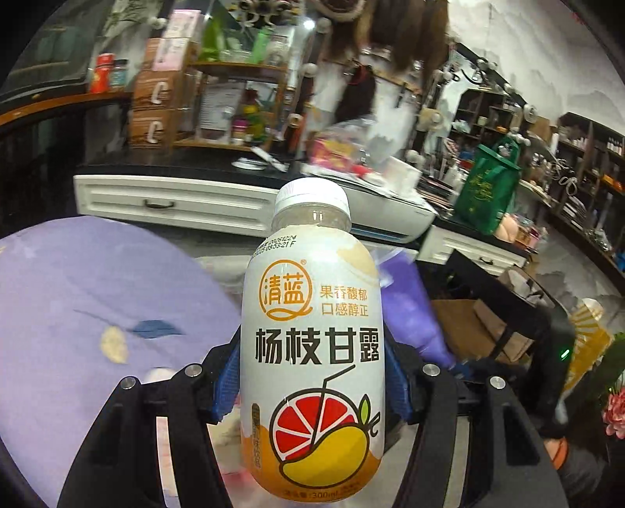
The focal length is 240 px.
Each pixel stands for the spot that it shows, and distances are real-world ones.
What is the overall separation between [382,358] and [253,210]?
603 mm

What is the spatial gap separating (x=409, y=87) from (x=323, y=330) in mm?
1132

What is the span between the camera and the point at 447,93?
1.969 m

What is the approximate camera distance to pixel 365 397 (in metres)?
0.074

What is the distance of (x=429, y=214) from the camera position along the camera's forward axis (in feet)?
2.155

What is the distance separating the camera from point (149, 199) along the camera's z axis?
1.837 ft

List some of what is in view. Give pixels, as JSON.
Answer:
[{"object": "lilac flowered cloth", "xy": [78, 297]}]

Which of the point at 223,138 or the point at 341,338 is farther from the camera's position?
the point at 223,138

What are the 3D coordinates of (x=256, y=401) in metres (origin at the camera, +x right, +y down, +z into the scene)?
(-0.020, 0.049, 0.073)

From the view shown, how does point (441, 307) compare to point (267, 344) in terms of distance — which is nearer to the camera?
point (267, 344)

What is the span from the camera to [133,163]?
1.702 feet

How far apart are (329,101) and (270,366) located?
1.005 metres

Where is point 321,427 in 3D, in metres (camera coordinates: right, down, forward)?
(0.003, 0.054, 0.065)

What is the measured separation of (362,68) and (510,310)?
976 mm

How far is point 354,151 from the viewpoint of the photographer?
25.00 inches

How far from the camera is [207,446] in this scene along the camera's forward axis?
0.145 feet

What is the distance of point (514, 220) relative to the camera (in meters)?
0.799

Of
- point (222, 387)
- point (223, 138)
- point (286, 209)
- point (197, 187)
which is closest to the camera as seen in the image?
point (222, 387)
